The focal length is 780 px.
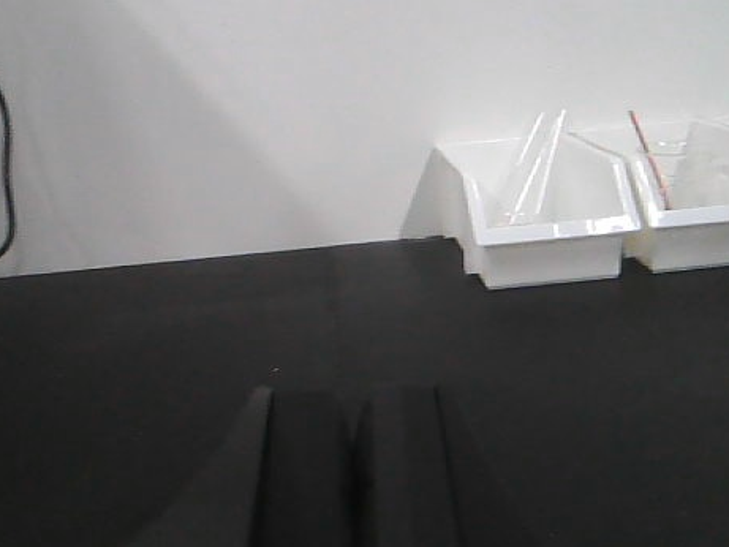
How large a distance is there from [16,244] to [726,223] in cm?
76.2

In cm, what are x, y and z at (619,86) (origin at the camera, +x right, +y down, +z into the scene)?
(29.4, -21.7, 90.5)

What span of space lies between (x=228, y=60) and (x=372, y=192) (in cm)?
22.3

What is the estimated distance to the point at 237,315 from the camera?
0.741 meters

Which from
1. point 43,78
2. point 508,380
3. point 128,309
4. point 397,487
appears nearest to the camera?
point 397,487

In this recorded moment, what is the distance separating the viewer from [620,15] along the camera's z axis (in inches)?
34.61

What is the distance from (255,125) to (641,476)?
0.594 metres

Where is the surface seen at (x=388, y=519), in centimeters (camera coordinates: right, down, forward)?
(0.3, 2.7, 8.6)

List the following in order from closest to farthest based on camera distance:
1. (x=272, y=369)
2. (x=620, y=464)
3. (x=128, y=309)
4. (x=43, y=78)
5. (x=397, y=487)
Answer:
(x=397, y=487) < (x=620, y=464) < (x=272, y=369) < (x=128, y=309) < (x=43, y=78)

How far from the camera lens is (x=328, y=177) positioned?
0.915 metres

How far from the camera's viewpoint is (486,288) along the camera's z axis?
2.479 feet

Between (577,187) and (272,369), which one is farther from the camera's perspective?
(577,187)

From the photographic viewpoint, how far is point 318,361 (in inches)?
24.94

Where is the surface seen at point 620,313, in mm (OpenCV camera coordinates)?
(217, 34, 669)

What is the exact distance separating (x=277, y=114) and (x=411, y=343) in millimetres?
366

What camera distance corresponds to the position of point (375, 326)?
0.689 meters

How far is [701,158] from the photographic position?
2.892 ft

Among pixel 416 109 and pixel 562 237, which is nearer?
pixel 562 237

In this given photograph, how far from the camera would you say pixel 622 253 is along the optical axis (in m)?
0.798

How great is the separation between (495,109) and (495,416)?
0.478 metres

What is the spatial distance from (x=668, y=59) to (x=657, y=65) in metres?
0.014

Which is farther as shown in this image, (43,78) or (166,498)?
(43,78)

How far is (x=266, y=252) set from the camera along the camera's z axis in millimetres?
937
